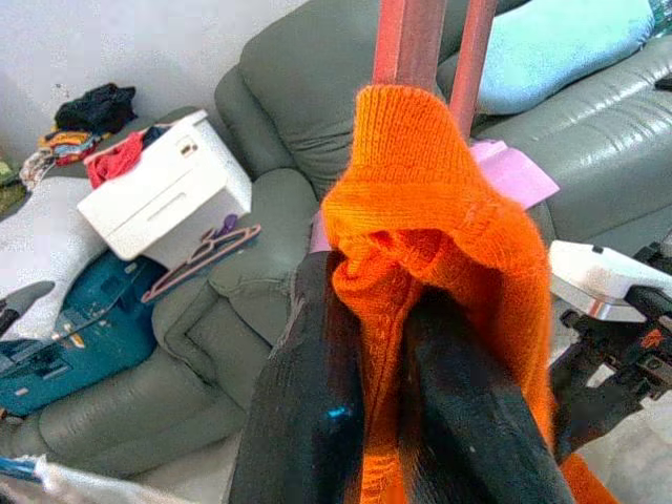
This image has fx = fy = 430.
Distance of point [130, 193] from the lens?
1) 108.7 cm 2) 195.1 cm
Answer: 1) 108.7 cm
Could you estimate how far the sofa seen at [243, 314] is from the camera?
1) 65.2 cm 2) 22.9 cm 3) 110.0 cm 4) 38.7 cm
Answer: 3) 110.0 cm
Measure point [369, 261] to the sofa seen at [243, 314], straight line.
1) 51.4 cm 2) 107.5 cm
Answer: 2) 107.5 cm
How far off is point [369, 261] from whoever took this picture?
1) 3.6 cm 2) 1.9 cm 3) 6.9 cm
Answer: 3) 6.9 cm
Can you see whether point [182, 333] or point [594, 305] is farther from the camera?
1) point [182, 333] 2) point [594, 305]
Answer: 1) point [182, 333]
What's the camera's distance to point [646, 90]?
1) 439.9 cm 2) 94.7 cm 3) 204.1 cm
Answer: 2) 94.7 cm
Which one is farther, camera-wise: point [423, 101] or point [51, 257]?
1) point [51, 257] 2) point [423, 101]
Answer: 1) point [51, 257]
